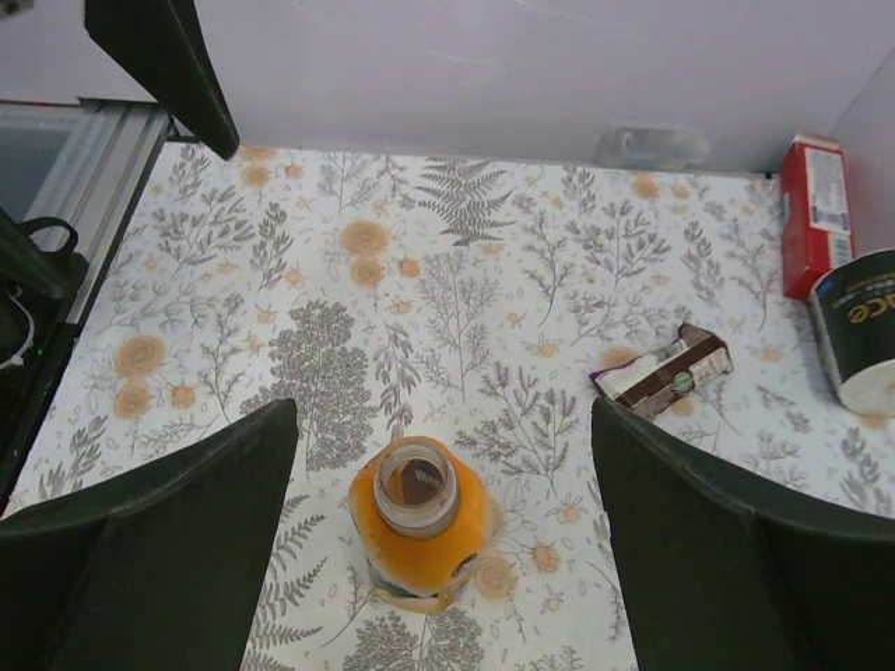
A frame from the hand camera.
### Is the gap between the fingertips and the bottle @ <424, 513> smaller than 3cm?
no

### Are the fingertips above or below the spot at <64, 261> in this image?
below

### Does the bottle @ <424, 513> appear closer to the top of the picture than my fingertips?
no

